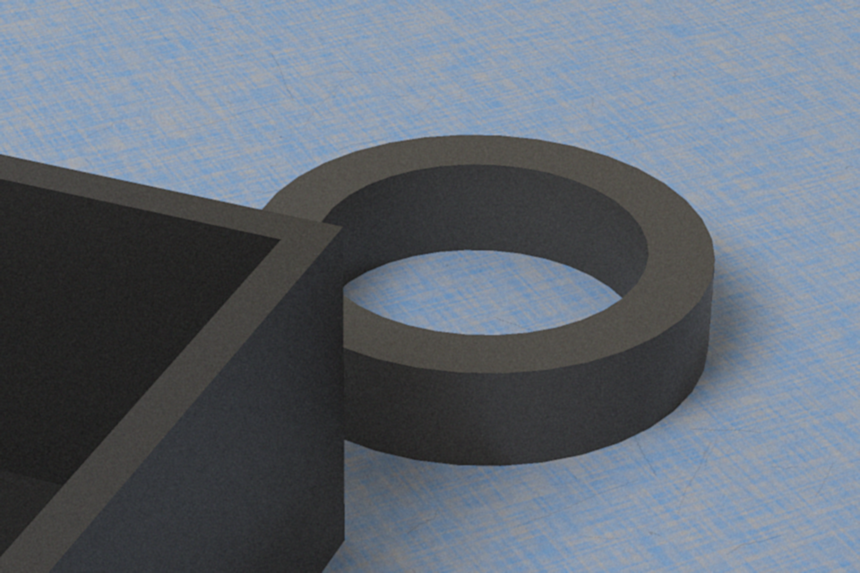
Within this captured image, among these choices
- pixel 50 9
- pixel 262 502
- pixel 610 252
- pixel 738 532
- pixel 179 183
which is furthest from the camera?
pixel 50 9

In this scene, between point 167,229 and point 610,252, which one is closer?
point 167,229

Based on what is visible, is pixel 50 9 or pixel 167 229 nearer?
pixel 167 229

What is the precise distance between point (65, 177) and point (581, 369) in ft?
0.387

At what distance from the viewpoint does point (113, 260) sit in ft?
1.729

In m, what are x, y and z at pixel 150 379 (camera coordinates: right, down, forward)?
(-0.056, 0.019, 0.538)

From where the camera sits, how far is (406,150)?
0.645 m

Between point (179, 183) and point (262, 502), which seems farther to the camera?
point (179, 183)

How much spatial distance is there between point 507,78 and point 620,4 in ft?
0.191

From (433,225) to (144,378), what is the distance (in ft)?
0.418

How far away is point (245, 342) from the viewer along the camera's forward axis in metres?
0.478

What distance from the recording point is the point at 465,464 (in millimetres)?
575

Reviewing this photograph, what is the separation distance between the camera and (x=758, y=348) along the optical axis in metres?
0.616

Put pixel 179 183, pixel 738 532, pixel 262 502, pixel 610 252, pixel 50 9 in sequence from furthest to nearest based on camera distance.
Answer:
pixel 50 9, pixel 179 183, pixel 610 252, pixel 738 532, pixel 262 502

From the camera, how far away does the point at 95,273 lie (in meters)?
0.530

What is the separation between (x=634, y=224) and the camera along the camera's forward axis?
619 mm

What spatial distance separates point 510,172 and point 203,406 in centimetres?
19.0

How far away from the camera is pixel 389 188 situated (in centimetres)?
63.6

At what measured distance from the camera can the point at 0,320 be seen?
0.546 meters

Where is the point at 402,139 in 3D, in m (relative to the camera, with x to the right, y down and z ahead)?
(-0.007, -0.039, 0.701)

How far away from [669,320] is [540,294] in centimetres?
6.1

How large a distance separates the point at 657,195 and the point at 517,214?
37mm

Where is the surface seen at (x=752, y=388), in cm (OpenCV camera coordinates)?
(7.3, 2.3, 60.2)
